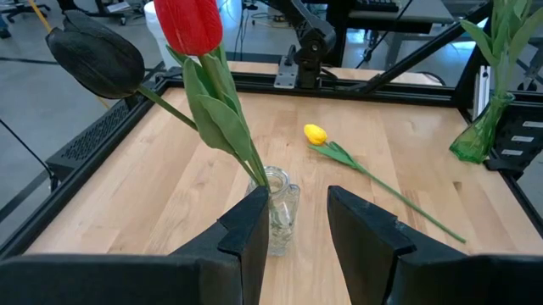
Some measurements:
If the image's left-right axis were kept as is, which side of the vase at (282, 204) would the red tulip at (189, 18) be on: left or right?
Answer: left
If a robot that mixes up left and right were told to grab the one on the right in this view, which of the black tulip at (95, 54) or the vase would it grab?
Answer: the black tulip
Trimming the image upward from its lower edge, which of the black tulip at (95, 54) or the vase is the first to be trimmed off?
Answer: the vase
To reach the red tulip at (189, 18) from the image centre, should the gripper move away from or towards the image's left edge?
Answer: towards
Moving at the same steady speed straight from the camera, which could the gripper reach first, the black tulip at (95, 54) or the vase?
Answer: the black tulip
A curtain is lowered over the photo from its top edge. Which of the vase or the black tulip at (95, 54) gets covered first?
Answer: the black tulip
